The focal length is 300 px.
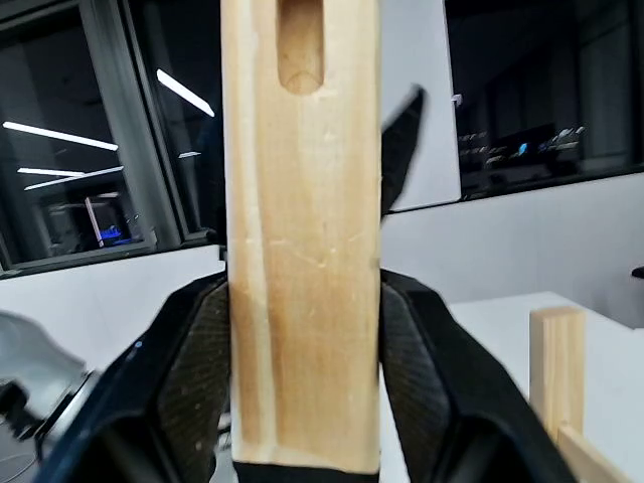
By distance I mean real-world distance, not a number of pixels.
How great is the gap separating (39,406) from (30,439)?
4.7cm

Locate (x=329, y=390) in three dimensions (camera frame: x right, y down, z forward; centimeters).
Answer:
(0.4, 3.5, 8.2)

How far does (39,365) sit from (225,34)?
32.7 centimetres

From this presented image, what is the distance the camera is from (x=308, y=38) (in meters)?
0.079

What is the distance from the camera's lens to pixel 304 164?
3.12 inches

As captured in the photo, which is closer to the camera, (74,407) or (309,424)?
(309,424)

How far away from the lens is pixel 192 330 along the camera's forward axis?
0.065m

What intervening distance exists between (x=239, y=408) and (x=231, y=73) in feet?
0.297

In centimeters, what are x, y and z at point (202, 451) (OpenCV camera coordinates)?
(-2.5, 4.3, 6.9)

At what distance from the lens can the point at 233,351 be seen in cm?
8.4

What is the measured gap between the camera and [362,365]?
0.081 metres

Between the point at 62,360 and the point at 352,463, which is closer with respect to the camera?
the point at 352,463

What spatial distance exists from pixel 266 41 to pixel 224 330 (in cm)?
7.5

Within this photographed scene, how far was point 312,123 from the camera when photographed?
0.079 m

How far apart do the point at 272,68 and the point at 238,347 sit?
0.074 metres

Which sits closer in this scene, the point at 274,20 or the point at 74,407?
the point at 274,20

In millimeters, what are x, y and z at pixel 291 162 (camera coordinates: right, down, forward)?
(-6, -25, 80)

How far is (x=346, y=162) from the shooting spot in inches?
3.10

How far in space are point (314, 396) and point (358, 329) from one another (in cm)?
2.2

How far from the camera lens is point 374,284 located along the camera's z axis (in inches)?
3.12

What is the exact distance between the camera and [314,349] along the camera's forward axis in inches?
3.23
